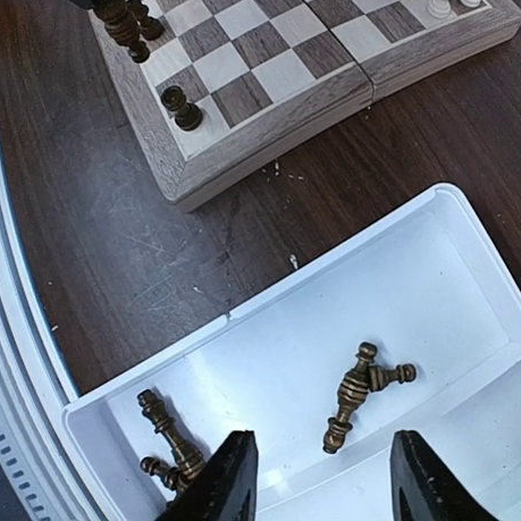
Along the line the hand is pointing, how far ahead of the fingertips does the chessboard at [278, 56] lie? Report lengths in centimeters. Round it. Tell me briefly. Approx. 19 cm.
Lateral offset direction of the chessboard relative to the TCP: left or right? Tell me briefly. Looks like left.
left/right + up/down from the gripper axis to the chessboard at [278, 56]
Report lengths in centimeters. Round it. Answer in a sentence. To center the chessboard at [278, 56] on the tool axis, the gripper moves 3 cm to the left and 11 cm up.
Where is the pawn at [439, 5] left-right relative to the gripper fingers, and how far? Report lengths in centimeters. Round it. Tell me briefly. From here, 8 cm to the right.
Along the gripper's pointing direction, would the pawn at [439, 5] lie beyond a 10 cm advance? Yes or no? Yes.
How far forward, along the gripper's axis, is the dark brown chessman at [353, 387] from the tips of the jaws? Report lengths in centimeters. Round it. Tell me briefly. Approximately 9 cm.
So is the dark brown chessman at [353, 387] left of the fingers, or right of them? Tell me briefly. Going by the photo, right.
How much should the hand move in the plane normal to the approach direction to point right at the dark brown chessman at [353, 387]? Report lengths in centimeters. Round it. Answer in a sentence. It's 2 cm to the right and 7 cm down.
